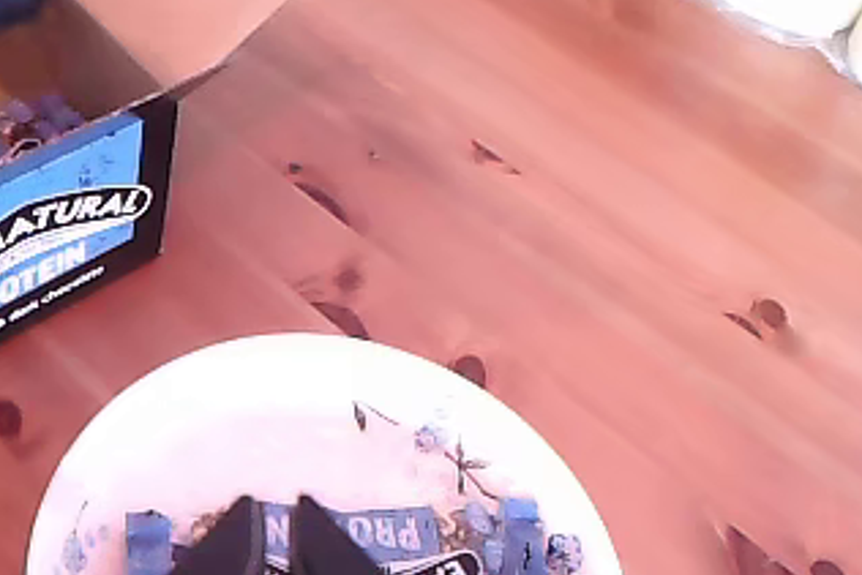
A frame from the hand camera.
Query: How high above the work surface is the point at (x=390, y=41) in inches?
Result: 0.0
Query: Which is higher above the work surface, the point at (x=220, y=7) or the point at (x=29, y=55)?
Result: point at (x=220, y=7)
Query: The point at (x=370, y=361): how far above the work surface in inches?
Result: 1.0
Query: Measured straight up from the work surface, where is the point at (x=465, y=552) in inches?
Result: 1.2
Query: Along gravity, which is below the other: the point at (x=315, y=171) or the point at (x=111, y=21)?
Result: point at (x=315, y=171)
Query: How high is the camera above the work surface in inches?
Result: 15.4
